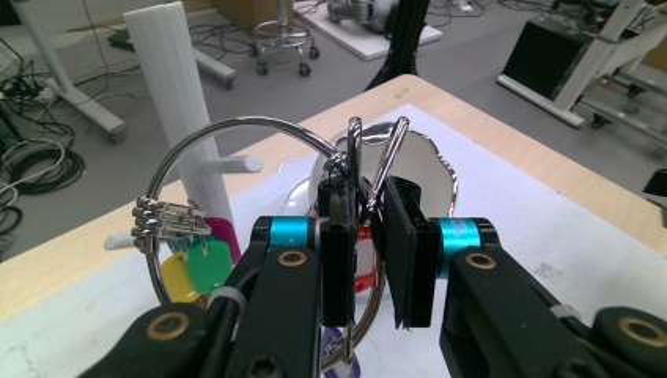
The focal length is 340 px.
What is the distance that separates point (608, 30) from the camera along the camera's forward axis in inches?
57.83

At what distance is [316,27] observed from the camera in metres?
2.202

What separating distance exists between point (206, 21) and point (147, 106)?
0.983 m

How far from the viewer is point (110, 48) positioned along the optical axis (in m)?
1.881

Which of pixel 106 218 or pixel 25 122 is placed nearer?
pixel 106 218

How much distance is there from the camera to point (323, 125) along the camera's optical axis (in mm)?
532

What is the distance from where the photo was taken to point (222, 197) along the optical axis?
0.547ft

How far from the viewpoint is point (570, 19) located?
275.4 centimetres

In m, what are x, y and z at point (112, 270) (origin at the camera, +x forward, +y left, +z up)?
(0.317, 0.206, -0.077)

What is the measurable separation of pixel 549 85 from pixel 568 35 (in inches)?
9.50

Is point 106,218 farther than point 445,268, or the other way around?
point 106,218

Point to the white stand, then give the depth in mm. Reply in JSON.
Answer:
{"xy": [178, 103], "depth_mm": 138}

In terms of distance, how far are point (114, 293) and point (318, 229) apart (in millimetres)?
303

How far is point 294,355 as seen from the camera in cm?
4.8

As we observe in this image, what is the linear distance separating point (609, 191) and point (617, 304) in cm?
20.1

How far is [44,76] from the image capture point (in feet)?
5.100

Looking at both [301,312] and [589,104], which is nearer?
[301,312]

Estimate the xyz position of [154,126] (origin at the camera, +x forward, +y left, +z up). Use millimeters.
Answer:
(1443, 754, 260)

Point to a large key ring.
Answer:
(238,129)
